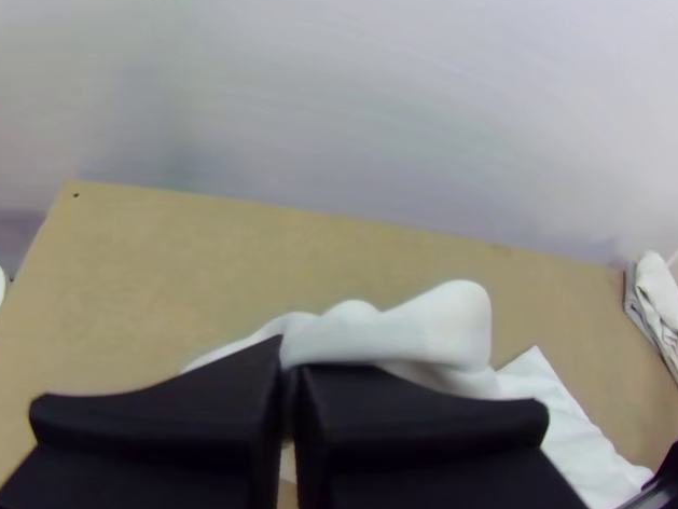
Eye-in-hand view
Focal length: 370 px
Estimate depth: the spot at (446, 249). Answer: around 18.9 in
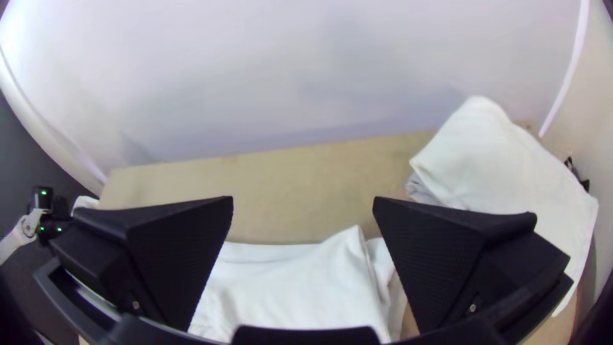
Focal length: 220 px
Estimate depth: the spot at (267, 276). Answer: around 10.1 in
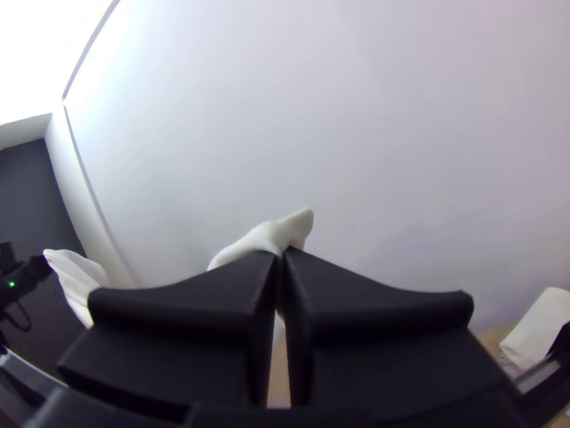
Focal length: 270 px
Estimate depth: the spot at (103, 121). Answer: around 32.2 in
